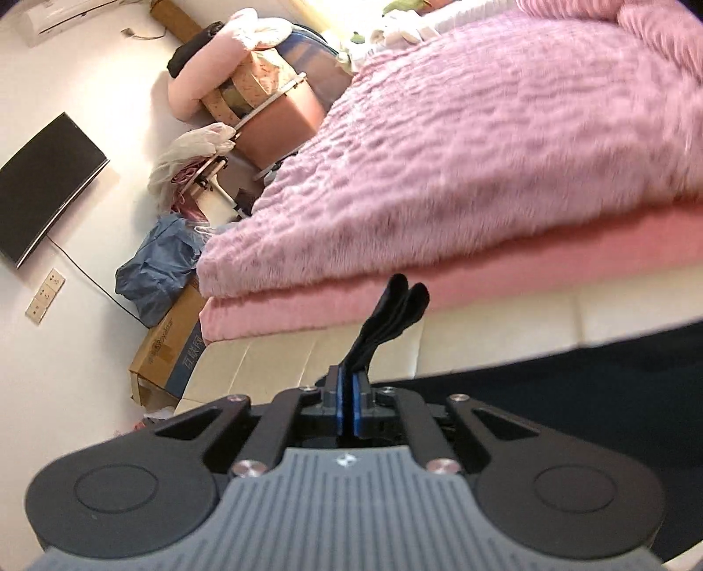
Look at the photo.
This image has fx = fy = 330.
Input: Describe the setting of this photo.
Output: It looks like a bedroom with a wall-mounted screen and belongings piled up in the corner.
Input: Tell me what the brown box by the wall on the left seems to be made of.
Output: The brown box seems to be made of cardboard.
Input: Could you figure out which of the blue bag at column 158, row 272 and pixel column 629, row 307 is farther away? Tell me briefly.
Output: It would be the blue bag at column 158, row 272.
Input: The cardboard box at column 176, row 352 is how far from the camera? Tell me briefly.
Output: 1.278m, roughly.
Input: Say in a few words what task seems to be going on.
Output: handling dark fabric on a bed
Input: Out of pixel column 209, row 333 and pixel column 610, row 213, which one is the farther away? Tell me briefly.
Output: Pixel column 209, row 333 is deeper.
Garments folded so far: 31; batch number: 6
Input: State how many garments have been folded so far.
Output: 31 garments have been folded so far.
Input: Need depth of pixel column 501, row 290 from the camera. Tell me briefly.
Output: Close to 0.380m.
